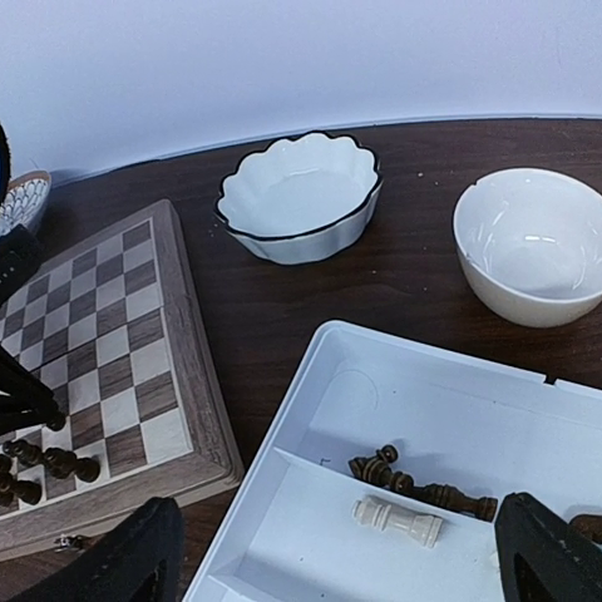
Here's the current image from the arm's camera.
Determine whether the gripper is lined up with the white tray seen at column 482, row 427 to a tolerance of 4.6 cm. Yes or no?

no

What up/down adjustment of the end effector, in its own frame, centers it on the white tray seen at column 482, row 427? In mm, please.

Move the gripper 78 mm down.

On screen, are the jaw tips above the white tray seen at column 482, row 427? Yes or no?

No.

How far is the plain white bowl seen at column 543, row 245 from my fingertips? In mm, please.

262 mm, roughly.

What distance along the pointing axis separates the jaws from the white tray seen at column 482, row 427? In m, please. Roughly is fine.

Estimated 0.12 m.

